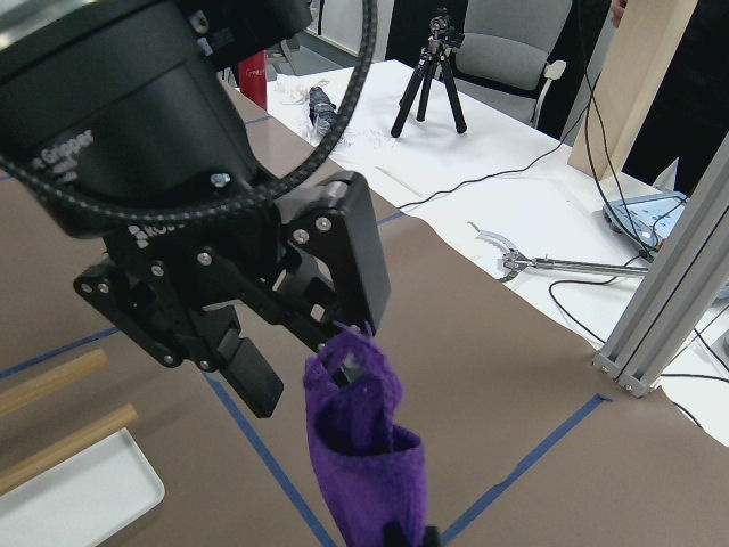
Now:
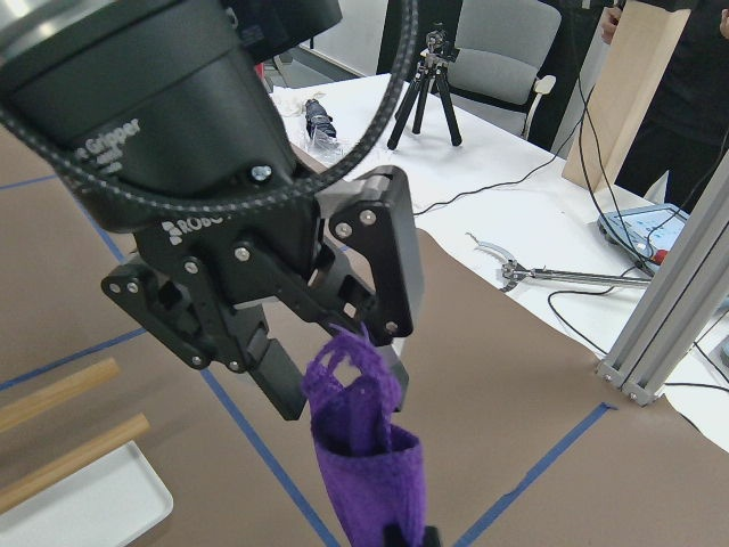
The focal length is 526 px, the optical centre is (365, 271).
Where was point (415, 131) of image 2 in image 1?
[419, 118]
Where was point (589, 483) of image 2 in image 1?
[581, 475]
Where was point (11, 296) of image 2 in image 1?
[11, 286]
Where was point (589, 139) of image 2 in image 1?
[595, 127]
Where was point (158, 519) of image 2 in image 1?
[149, 506]
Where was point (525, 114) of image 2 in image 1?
[535, 100]
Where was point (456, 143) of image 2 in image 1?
[460, 130]
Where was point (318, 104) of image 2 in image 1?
[321, 91]
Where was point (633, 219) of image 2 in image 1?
[639, 207]
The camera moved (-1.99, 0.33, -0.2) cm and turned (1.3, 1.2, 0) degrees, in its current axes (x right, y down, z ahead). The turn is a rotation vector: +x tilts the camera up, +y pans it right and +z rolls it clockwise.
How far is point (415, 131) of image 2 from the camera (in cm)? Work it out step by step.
Same point in image 1: (419, 118)
Lens distortion: small
Without the rotation = (419, 118) rotated by (-1.3, -1.2, 0) degrees = (408, 131)
Parallax in x = 408 - 415 = -7 px, too small to triangulate
Depth: about 135.8 cm
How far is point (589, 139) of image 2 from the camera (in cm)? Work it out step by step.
Same point in image 1: (595, 127)
Lens distortion: small
Without the rotation = (595, 127) rotated by (-1.3, -1.2, 0) degrees = (581, 141)
Parallax in x = 581 - 589 = -8 px, too small to triangulate
Depth: about 119.6 cm
